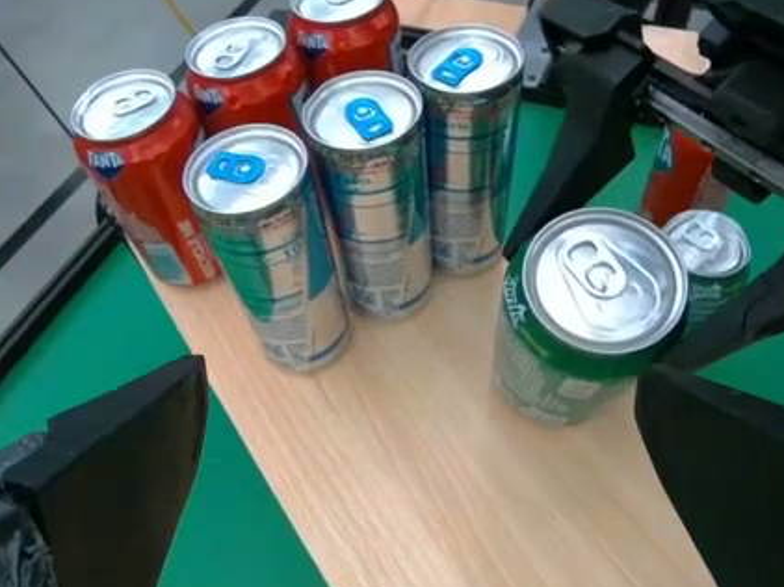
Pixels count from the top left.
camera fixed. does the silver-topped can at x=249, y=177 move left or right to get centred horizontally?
Right
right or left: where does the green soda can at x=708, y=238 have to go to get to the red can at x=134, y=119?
Left
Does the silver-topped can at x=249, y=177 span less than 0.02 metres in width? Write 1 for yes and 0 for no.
0
